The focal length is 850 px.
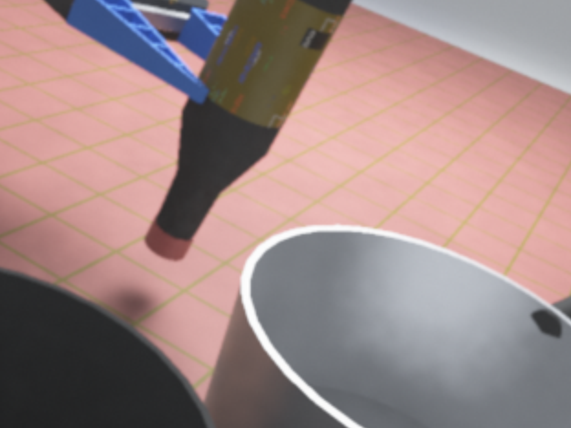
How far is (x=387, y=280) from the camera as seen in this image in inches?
19.83

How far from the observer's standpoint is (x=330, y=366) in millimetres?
527

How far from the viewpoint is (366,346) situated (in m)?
0.52

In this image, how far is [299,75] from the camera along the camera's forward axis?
0.49 metres

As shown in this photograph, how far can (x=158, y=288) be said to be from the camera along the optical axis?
1.900ft

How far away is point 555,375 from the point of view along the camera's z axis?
0.47 meters

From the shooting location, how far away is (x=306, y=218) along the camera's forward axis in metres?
0.75

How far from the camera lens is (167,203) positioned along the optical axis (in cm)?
54.1
